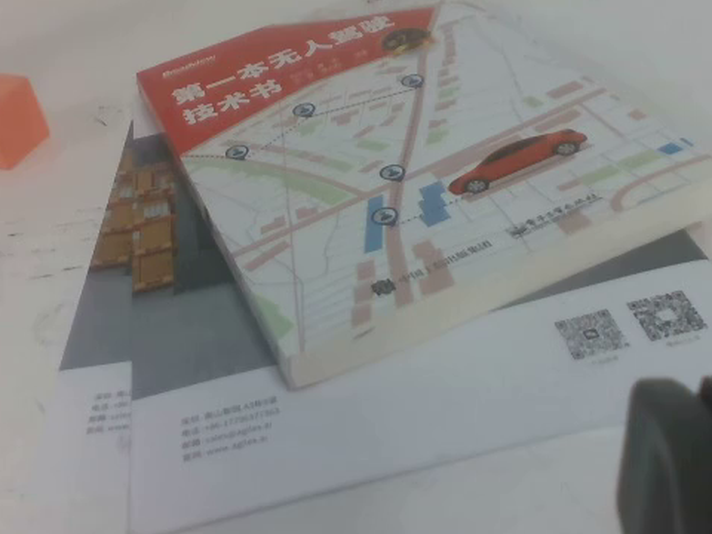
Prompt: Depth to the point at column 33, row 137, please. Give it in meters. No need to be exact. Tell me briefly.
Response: Around 0.46 meters.

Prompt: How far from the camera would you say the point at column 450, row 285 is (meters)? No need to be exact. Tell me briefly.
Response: I'd estimate 0.31 meters.

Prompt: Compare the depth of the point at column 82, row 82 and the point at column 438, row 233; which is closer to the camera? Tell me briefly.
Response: The point at column 438, row 233 sits closer.

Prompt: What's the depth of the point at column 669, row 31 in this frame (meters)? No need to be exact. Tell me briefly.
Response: 0.46 meters, roughly.

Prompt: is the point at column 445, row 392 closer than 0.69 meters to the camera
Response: yes

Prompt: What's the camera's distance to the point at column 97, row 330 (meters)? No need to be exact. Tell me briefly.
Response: The point at column 97, row 330 sits about 0.35 meters away.

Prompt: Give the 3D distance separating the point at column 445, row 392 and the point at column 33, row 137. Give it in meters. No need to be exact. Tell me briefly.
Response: They're about 0.28 meters apart.

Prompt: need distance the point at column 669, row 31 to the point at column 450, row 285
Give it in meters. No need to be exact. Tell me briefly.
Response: roughly 0.23 meters

